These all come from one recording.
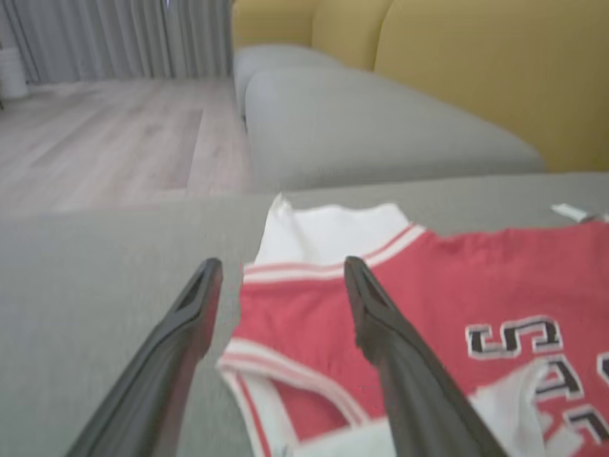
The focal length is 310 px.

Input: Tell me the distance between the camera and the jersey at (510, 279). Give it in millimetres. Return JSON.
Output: {"value_mm": 241}
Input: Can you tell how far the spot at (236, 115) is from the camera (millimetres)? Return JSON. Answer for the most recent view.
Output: {"value_mm": 1989}
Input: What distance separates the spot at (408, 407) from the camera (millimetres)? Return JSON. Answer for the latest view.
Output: {"value_mm": 61}
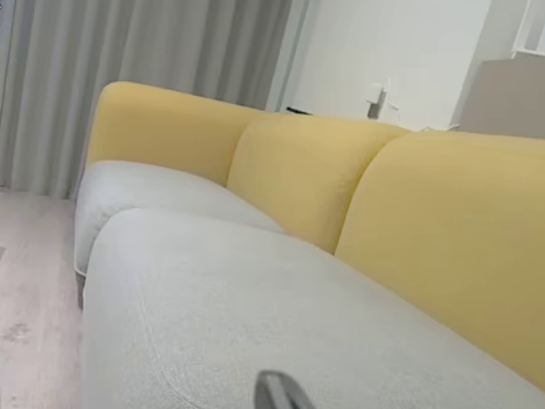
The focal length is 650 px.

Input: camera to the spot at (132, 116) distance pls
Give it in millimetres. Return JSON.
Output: {"value_mm": 2800}
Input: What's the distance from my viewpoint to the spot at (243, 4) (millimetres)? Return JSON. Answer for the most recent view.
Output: {"value_mm": 3717}
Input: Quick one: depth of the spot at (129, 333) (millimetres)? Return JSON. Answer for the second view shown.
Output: {"value_mm": 785}
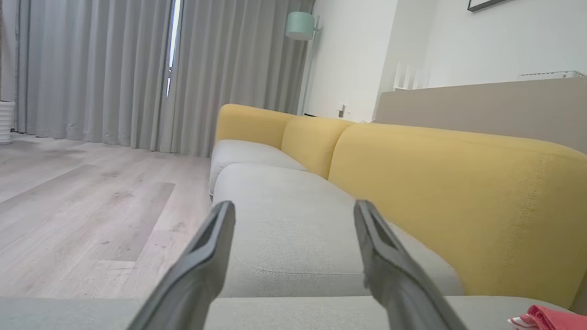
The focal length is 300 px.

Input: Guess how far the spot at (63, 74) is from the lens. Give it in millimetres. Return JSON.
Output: {"value_mm": 3085}
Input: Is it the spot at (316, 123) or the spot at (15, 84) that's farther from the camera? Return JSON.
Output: {"value": "spot at (15, 84)"}
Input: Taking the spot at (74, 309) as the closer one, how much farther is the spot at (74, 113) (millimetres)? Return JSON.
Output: {"value_mm": 2837}
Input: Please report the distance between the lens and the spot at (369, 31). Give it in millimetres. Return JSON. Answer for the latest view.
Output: {"value_mm": 2156}
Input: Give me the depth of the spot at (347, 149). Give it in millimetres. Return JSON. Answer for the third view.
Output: {"value_mm": 1549}
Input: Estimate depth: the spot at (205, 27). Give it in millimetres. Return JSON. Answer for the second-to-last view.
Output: {"value_mm": 3671}
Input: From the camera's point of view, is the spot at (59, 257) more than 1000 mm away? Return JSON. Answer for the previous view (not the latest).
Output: {"value": true}
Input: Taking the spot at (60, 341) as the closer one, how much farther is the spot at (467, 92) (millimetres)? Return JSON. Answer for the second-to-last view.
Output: {"value_mm": 539}
